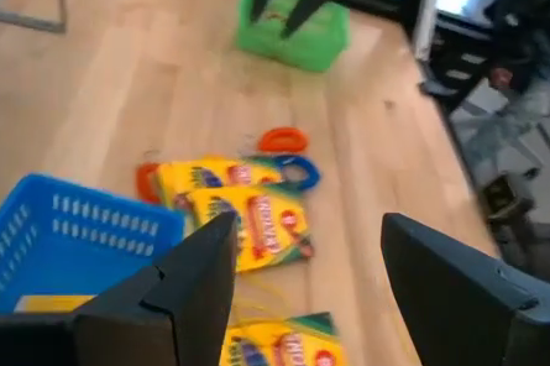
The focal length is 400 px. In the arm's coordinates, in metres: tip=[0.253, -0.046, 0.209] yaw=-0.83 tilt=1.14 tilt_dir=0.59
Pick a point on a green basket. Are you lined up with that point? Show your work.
Green basket: pixel (310, 48)
Going straight down, the gripper lands: below the image
Error right in the image ≈ 0.092 m
Error up in the image ≈ 0.403 m
Image right, in the arm's axes = (cos(yaw), sin(yaw)) = (cos(-0.83), sin(-0.83)) = (0.675, -0.738)
Image up, in the arm's axes = (-sin(yaw), cos(yaw)) = (0.738, 0.675)
Move = error right × image right + error up × image up = 0.092 × (0.675, -0.738) + 0.403 × (0.738, 0.675) = (0.360, 0.204) m
Target = tip + move = (0.253, -0.046) + (0.360, 0.204) = (0.613, 0.158) m
Distance to move = √(0.360² + 0.204²) = 0.414 m
Lined up (within 0.02 m)? 0.414 ≥ 0.02, so no
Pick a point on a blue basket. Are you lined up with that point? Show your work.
Blue basket: pixel (68, 238)
Going straight down, the gripper lands: below the image
Error right in the image ≈ -0.106 m
Error up in the image ≈ 0.101 m
Image right, in the arm's axes = (cos(yaw), sin(yaw)) = (cos(-0.83), sin(-0.83)) = (0.675, -0.738)
Image up, in the arm's axes = (-sin(yaw), cos(yaw)) = (0.738, 0.675)
Move = error right × image right + error up × image up = -0.106 × (0.675, -0.738) + 0.101 × (0.738, 0.675) = (0.003, 0.146) m
Target = tip + move = (0.253, -0.046) + (0.003, 0.146) = (0.256, 0.100) m
Distance to move = √(0.003² + 0.146²) = 0.146 m
Lined up (within 0.02 m)? 0.146 ≥ 0.02, so no
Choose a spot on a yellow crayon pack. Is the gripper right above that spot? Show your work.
Yellow crayon pack: pixel (275, 244)
Going straight down, the gripper lands: below the image
Error right in the image ≈ 0.053 m
Error up in the image ≈ 0.120 m
Image right, in the arm's axes = (cos(yaw), sin(yaw)) = (cos(-0.83), sin(-0.83)) = (0.675, -0.738)
Image up, in the arm's axes = (-sin(yaw), cos(yaw)) = (0.738, 0.675)
Move = error right × image right + error up × image up = 0.053 × (0.675, -0.738) + 0.120 × (0.738, 0.675) = (0.124, 0.042) m
Target = tip + move = (0.253, -0.046) + (0.124, 0.042) = (0.377, -0.004) m
Distance to move = √(0.124² + 0.042²) = 0.131 m
Lined up (within 0.02 m)? 0.131 ≥ 0.02, so no
